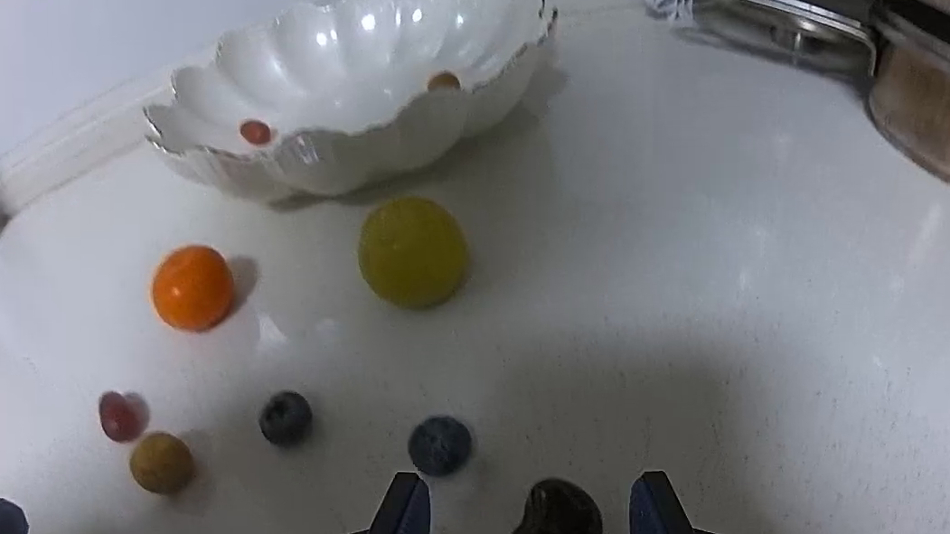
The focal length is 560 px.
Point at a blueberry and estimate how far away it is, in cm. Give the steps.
Position in the image: (438, 447)
Edge pixels: (422, 423), (458, 469)
Span in pixels = √((458 − 422)² + (469 − 423)²) = 58 px
Actual span ≈ 2.1 cm
Depth = focal length × actual span ÷ span in pixels = 560 × 2.1 ÷ 58 = 20.3 cm
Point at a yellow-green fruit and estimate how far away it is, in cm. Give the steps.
Position in the image: (413, 256)
Edge pixels: (413, 197), (413, 308)
Span in pixels = 308 − 197 = 111 px
Actual span ≈ 4.8 cm
Depth = focal length × actual span ÷ span in pixels = 560 × 4.8 ÷ 111 = 24.2 cm
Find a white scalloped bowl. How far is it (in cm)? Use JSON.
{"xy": [348, 84], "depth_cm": 40.2}
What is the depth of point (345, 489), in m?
0.195
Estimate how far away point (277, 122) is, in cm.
37.2
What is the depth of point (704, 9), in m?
0.477
